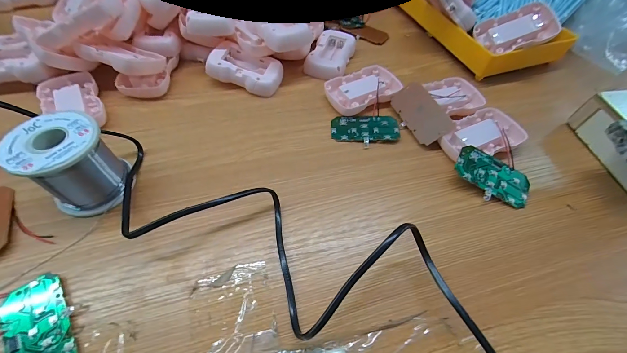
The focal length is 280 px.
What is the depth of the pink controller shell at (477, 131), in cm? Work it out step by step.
Endpoints: (444, 152), (515, 121)
Physical size ~ 8.4 cm
Apparent size = sqrt((515 - 444)**2 + (152 - 121)**2) = 77 px
Distance = focal length * physical size / apparent size = 280 * 8.4 / 77 = 30.5 cm
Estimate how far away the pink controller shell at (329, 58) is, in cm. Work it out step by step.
Endpoints: (341, 31), (318, 78)
Physical size ~ 7.0 cm
Apparent size = sqrt((341 - 318)**2 + (78 - 31)**2) = 52 px
Distance = focal length * physical size / apparent size = 280 * 7.0 / 52 = 37.7 cm
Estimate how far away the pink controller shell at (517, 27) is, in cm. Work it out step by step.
Endpoints: (479, 43), (555, 14)
Physical size ~ 10.3 cm
Apparent size = sqrt((555 - 479)**2 + (43 - 14)**2) = 81 px
Distance = focal length * physical size / apparent size = 280 * 10.3 / 81 = 35.6 cm
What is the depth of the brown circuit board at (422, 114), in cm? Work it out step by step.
Endpoints: (403, 88), (440, 137)
Physical size ~ 6.8 cm
Apparent size = sqrt((440 - 403)**2 + (137 - 88)**2) = 61 px
Distance = focal length * physical size / apparent size = 280 * 6.8 / 61 = 31.2 cm
